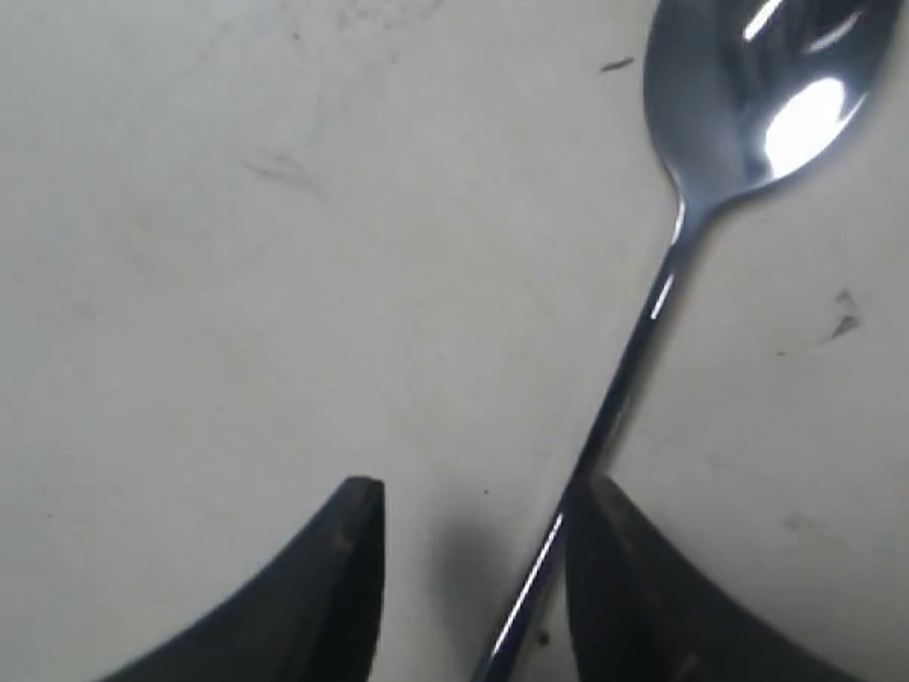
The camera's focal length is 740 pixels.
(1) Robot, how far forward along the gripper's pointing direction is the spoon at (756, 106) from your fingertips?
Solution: 0.020 m
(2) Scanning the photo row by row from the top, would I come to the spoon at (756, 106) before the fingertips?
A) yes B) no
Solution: A
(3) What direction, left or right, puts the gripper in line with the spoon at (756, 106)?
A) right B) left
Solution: A
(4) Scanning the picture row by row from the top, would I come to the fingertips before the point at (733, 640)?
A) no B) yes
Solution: B
